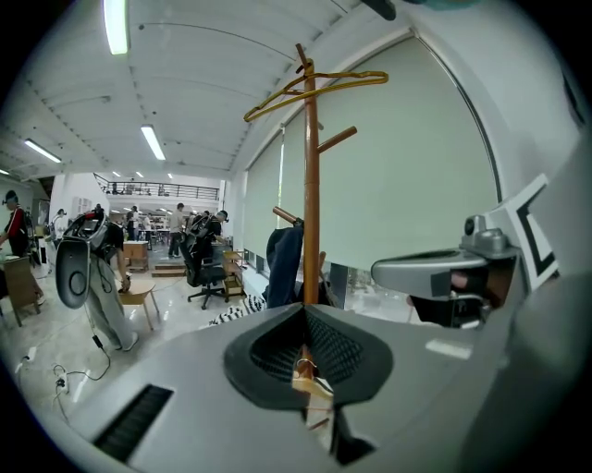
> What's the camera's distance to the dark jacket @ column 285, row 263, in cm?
Roughly 25.9 cm from the viewpoint.
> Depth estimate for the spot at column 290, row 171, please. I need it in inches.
Looks like 57.6 in.
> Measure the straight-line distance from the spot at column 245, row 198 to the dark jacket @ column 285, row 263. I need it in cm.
About 304.3 cm apart.
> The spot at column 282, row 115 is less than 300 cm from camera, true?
yes
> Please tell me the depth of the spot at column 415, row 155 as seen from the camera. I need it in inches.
The camera is 20.4 in from the spot at column 415, row 155.
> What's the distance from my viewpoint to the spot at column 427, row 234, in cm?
The spot at column 427, row 234 sits about 49.9 cm away.
